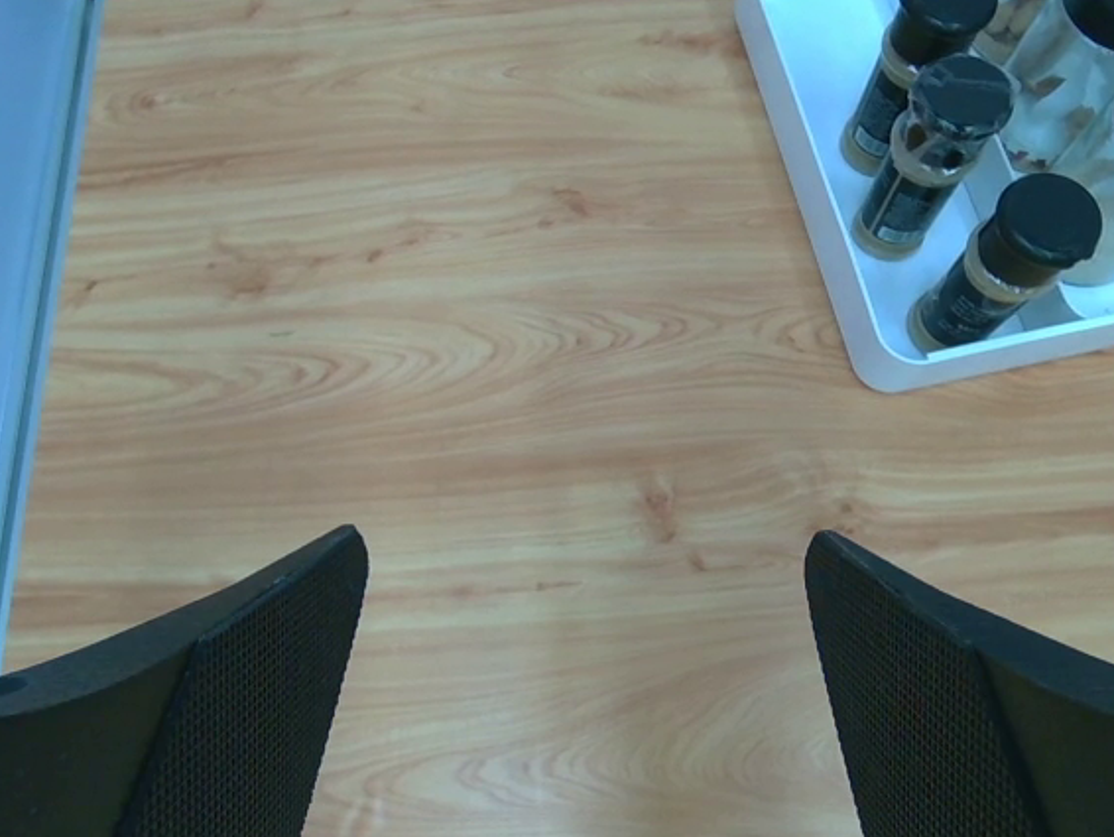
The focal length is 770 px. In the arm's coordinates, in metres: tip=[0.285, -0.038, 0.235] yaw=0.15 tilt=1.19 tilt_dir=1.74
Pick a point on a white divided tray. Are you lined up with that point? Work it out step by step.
White divided tray: pixel (809, 24)
Going straight down, the gripper lands at: (608, 648)
Error right in the image ≈ 0.121 m
Error up in the image ≈ 0.361 m
Image right, in the arm's axes = (cos(yaw), sin(yaw)) = (cos(0.15), sin(0.15)) = (0.989, 0.149)
Image up, in the arm's axes = (-sin(yaw), cos(yaw)) = (-0.149, 0.989)
Move = error right × image right + error up × image up = 0.121 × (0.989, 0.149) + 0.361 × (-0.149, 0.989) = (0.066, 0.375) m
New position = tip + move = (0.285, -0.038) + (0.066, 0.375) = (0.351, 0.337) m
Length of the move = √(0.066² + 0.375²) = 0.381 m
Lined up (within 0.02 m)? 0.381 ≥ 0.02, so no
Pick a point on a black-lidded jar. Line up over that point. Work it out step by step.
Black-lidded jar: pixel (1042, 231)
Going straight down, the gripper lands at: (608, 648)
Error right in the image ≈ 0.171 m
Error up in the image ≈ 0.149 m
Image right, in the arm's axes = (cos(yaw), sin(yaw)) = (cos(0.15), sin(0.15)) = (0.989, 0.149)
Image up, in the arm's axes = (-sin(yaw), cos(yaw)) = (-0.149, 0.989)
Move = error right × image right + error up × image up = 0.171 × (0.989, 0.149) + 0.149 × (-0.149, 0.989) = (0.147, 0.173) m
New position = tip + move = (0.285, -0.038) + (0.147, 0.173) = (0.432, 0.135) m
Length of the move = √(0.147² + 0.173²) = 0.227 m
Lined up before moving (within 0.02 m)? 0.227 ≥ 0.02, so no
